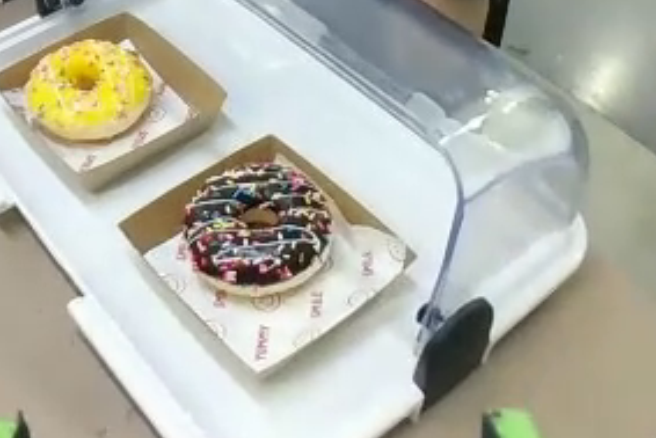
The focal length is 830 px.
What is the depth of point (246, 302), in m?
0.51
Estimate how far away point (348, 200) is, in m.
0.53
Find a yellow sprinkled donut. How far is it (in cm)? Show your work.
Pixel: (91, 86)
Opposite edges: (26, 90), (151, 90)
Size in pixels = 151 - 26 = 125 px
Physical size ≈ 9.5 cm
Depth = focal length · physical size / size in pixels = 830 · 9.5 / 125 = 63.1 cm
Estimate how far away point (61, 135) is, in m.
0.60
